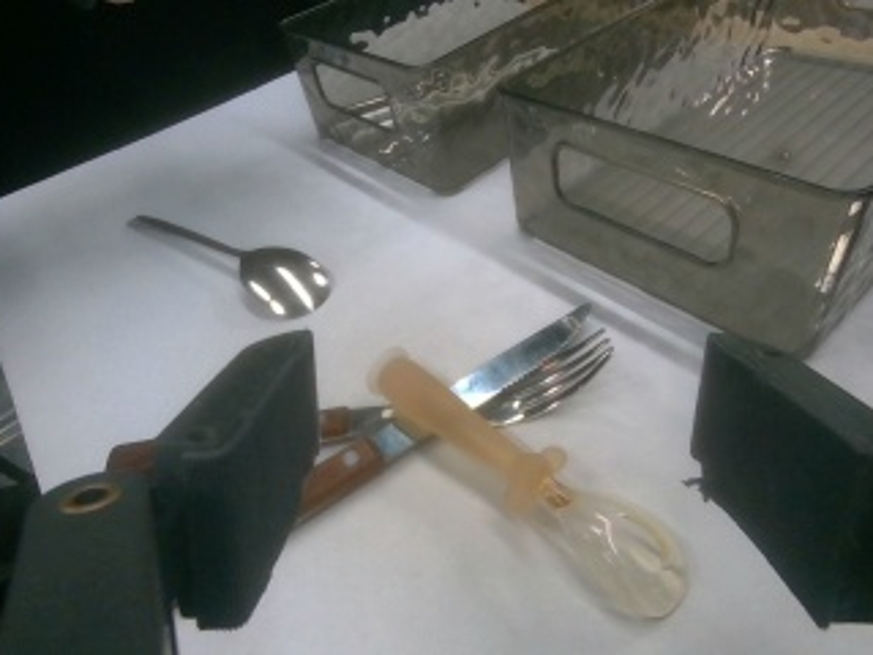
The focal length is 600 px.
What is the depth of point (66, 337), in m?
0.311
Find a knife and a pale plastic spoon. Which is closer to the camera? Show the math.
Knife: at (358, 462), depth ≈ 21.2 cm
Pale plastic spoon: at (623, 552), depth ≈ 18.4 cm
Compare the depths: 18.4 < 21.2
Answer: pale plastic spoon
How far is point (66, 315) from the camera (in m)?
0.325
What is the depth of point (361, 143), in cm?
38.3
